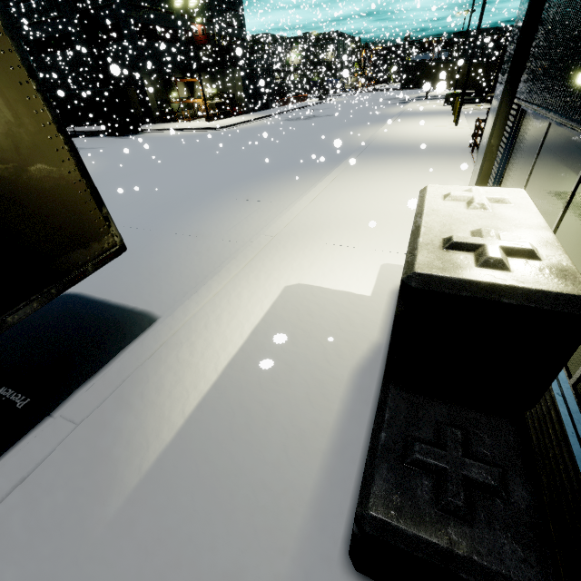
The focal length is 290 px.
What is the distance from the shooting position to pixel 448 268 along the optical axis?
179 cm

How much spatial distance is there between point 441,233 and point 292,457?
2.40 metres

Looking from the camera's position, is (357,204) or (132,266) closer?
(132,266)

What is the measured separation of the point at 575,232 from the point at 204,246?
675cm

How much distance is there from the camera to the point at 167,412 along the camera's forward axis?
3293mm

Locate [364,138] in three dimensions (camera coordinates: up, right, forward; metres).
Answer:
(9.84, 4.79, 18.80)

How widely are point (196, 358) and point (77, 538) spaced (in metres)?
1.97

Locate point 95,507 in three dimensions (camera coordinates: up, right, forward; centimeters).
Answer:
(-193, -173, 257)

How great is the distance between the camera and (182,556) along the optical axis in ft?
7.44

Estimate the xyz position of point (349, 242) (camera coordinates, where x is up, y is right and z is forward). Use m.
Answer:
(1.05, 1.29, 6.41)

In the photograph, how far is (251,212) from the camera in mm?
9117

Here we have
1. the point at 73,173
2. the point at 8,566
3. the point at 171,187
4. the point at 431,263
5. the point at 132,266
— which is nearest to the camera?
the point at 431,263

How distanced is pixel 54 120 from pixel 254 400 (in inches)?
148

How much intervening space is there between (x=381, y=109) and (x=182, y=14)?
27598 millimetres

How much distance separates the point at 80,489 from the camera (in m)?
2.71

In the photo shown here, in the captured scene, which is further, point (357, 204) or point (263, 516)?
point (357, 204)

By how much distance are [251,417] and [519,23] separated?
726cm

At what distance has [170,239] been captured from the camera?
7.88m

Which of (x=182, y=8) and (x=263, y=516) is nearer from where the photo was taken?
(x=263, y=516)

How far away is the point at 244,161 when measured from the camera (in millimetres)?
15539

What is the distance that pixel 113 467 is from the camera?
9.33ft

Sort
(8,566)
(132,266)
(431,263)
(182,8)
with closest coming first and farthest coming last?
(431,263), (8,566), (132,266), (182,8)

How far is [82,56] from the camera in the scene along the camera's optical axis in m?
34.2
